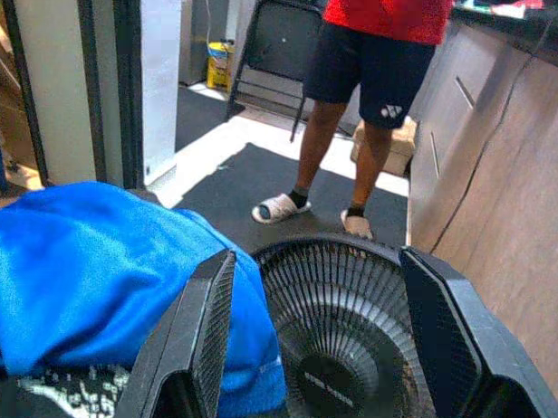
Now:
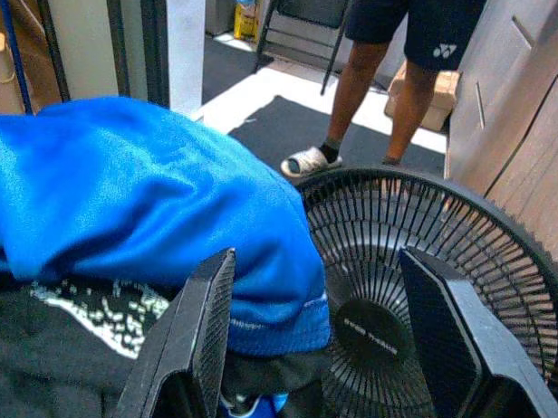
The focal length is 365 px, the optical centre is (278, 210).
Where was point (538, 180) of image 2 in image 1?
[482, 229]
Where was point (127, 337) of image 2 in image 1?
[101, 416]
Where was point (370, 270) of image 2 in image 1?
[326, 325]
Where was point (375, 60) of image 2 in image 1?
[335, 116]
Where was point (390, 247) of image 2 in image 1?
[342, 305]
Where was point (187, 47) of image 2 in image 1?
[160, 103]
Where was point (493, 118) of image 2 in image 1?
[444, 167]
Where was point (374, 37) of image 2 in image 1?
[332, 96]
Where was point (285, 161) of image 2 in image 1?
[256, 207]
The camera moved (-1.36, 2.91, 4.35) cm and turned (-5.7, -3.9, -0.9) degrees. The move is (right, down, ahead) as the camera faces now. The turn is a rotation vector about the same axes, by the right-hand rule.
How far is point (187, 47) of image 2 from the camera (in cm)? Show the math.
Same point in image 1: (160, 103)
Lens distortion: small
With the camera's turn undone = (160, 103) rotated by (5.7, 3.9, 0.9) degrees = (185, 63)
Disparity in y = 63 - 47 = 16 px
Pixels from centre = 63 - 210 = -147 px
Depth = (focal length * move down - pixels from centre * move ahead) / disparity = (365 * 2.91 - (-147) * 4.35) / 16 = (1062.15 - (-639.45)) / 16 = 1701.6 / 16 = 106.3 cm
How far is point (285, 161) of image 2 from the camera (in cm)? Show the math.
Same point in image 1: (256, 207)
Lens distortion: small
With the camera's turn undone = (256, 207) rotated by (5.7, 3.9, 0.9) degrees = (281, 170)
Disparity in y = 170 - 161 = 9 px, too small to triangulate
Depth ~ 121.9 cm
